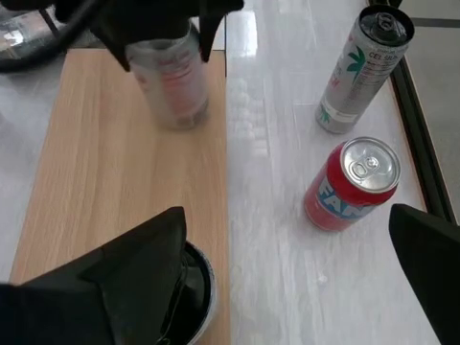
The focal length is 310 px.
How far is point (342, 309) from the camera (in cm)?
33.4
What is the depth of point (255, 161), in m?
0.40
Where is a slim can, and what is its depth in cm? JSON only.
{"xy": [380, 34], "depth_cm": 29.1}
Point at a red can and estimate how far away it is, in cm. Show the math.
Location: (353, 186)
Endpoints: (330, 154), (369, 211)
Span in pixels = √((369 − 330)² + (211 − 154)²) = 69 px
Physical span ≈ 6.1 cm
Depth = focal length × physical span ÷ span in pixels = 310 × 6.1 ÷ 69 = 27.4 cm
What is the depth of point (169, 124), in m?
0.34
